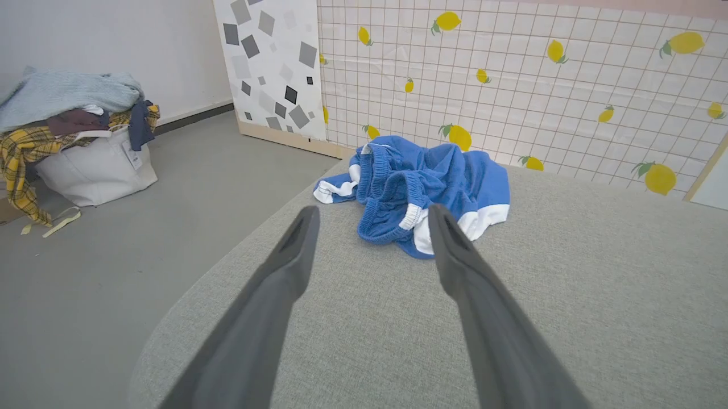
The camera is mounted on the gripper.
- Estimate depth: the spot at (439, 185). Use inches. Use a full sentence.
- From the viewpoint of this photo, the spot at (439, 185) is 12.6 in away.
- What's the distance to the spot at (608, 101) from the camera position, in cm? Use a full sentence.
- The distance between the lens and the spot at (608, 101) is 74.9 cm.
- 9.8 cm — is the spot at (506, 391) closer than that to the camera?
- yes
